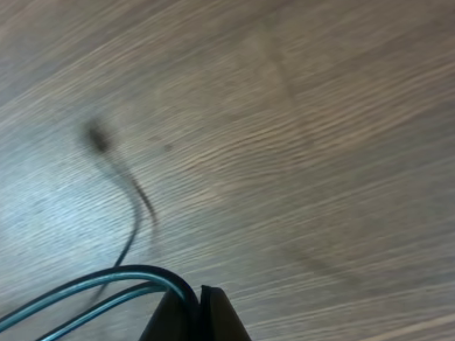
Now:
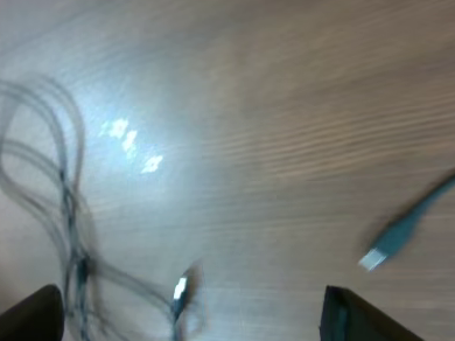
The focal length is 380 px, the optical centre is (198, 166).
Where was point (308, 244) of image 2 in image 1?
[377, 209]
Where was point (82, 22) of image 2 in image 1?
[105, 49]
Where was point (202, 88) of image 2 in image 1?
[241, 84]
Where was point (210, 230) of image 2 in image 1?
[272, 223]
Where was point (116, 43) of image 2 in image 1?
[144, 62]
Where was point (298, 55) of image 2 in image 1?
[329, 37]
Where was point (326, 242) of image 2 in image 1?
[394, 202]
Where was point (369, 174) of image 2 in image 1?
[419, 127]
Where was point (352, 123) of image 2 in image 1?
[393, 85]
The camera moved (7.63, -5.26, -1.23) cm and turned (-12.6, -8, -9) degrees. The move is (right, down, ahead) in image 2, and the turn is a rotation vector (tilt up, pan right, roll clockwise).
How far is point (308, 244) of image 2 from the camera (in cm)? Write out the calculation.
In image 1: (377, 209)
Lens distortion: small
Corrected for the turn = (377, 209) rotated by (12.6, 8, 9) degrees = (442, 159)
Disparity in x = 442 - 308 = 134 px
Pixels from centre = 442 - 198 = 244 px
Depth = (focal length · move right - pixels from centre · move ahead) / disparity = (380 · 7.63 - 244 · (-1.23)) / 134 = (2899.4 - (-300.12)) / 134 = 3199.52 / 134 = 23.9 cm
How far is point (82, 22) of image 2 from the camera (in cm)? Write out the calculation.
In image 1: (105, 49)
Lens distortion: small
Corrected for the turn = (105, 49) rotated by (12.6, 8, 9) degrees = (181, -57)
Disparity in x = 181 - 82 = 99 px
Pixels from centre = 181 - 198 = -17 px
Depth = (focal length · move right - pixels from centre · move ahead) / disparity = (380 · 7.63 - (-17) · (-1.23)) / 99 = (2899.4 - 20.91) / 99 = 2878.49 / 99 = 29.1 cm
